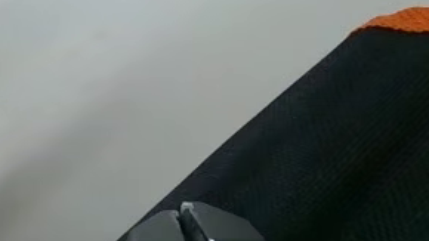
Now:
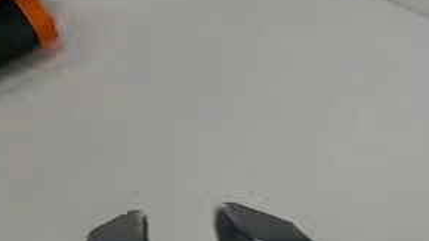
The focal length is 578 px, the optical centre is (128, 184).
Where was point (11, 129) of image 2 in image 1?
out of view
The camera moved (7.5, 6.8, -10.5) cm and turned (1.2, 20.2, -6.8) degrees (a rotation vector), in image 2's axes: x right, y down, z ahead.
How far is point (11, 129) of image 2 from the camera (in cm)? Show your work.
In image 1: out of view, so can't triangulate
Estimated depth ~ 18.7 cm
